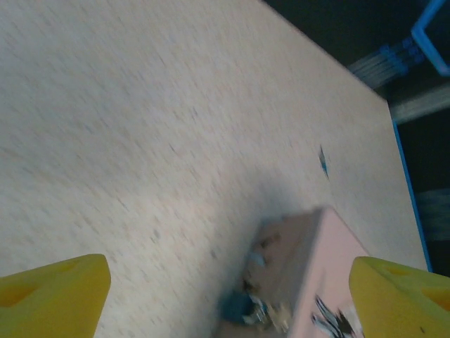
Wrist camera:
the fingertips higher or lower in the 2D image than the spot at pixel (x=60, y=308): Higher
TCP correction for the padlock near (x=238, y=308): Right by 0.9 centimetres; down by 15.3 centimetres
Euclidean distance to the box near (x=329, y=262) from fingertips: 19.2 centimetres
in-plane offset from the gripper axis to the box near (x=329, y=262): Right by 9.3 centimetres; down by 11.8 centimetres
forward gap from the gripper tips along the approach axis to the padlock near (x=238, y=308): 9.7 centimetres
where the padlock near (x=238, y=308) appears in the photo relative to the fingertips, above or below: Below
